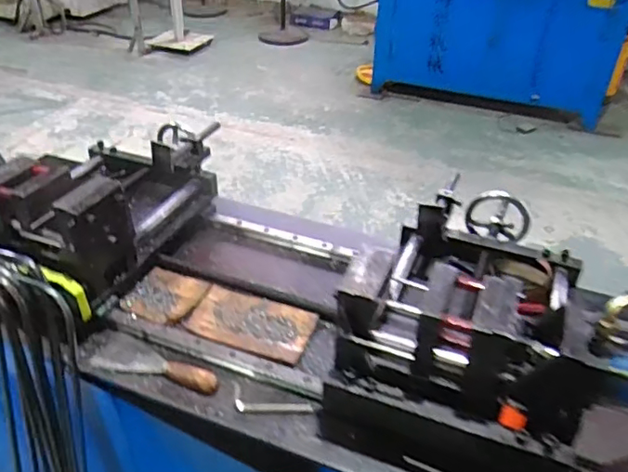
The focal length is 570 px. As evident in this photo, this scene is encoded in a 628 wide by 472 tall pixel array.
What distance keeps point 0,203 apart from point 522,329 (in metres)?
0.771

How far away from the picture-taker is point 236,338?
0.875 meters

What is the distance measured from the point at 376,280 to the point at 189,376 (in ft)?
1.031

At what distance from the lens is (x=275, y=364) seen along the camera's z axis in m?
0.814

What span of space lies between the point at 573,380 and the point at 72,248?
683 mm

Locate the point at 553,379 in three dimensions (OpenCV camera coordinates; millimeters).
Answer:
(281, 168, 668)

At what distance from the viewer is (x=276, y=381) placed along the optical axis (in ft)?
2.662

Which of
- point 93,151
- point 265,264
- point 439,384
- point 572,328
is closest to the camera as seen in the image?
point 572,328

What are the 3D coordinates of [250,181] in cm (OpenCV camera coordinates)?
(-32.0, -27.3, 286.1)

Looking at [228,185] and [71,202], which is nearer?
[71,202]

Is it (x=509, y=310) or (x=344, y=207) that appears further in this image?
(x=344, y=207)

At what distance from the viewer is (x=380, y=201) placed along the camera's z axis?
276.5 centimetres

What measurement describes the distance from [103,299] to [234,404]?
10.86 inches

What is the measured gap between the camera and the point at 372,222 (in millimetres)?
2634

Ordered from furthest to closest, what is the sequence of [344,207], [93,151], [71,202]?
[344,207]
[93,151]
[71,202]

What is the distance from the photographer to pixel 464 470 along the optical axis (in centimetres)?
71.3

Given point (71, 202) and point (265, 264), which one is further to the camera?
point (265, 264)

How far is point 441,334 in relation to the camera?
2.266ft

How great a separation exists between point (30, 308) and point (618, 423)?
816mm

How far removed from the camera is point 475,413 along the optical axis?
0.688 metres

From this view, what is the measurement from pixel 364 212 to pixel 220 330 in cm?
187.0

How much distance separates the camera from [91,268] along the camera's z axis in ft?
2.765

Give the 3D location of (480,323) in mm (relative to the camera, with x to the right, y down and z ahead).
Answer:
(186, 98, 635)
